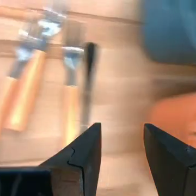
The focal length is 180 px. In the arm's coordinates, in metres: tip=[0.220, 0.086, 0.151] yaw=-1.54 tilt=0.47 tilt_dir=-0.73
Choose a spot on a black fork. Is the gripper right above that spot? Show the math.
Black fork: at (89, 71)
Going straight down, the gripper lands at: (79, 111)
Gap right in the picture: about 0.016 m
Gap up in the picture: about 0.059 m
Picture right, in the arm's axes = (cos(yaw), sin(yaw)) = (cos(-1.54), sin(-1.54)) = (0.031, -1.000)
Picture up, in the arm's axes = (-sin(yaw), cos(yaw)) = (1.000, 0.031)
Move = gap right * picture right + gap up * picture up = 0.016 * (0.031, -1.000) + 0.059 * (1.000, 0.031) = (0.059, -0.014) m
Goal = tip + move = (0.220, 0.086) + (0.059, -0.014) = (0.279, 0.072) m
Distance to move = sqrt(0.059^2 + (-0.014)^2) = 0.061 m
Lined up (within 0.02 m)? 0.061 >= 0.02, so no
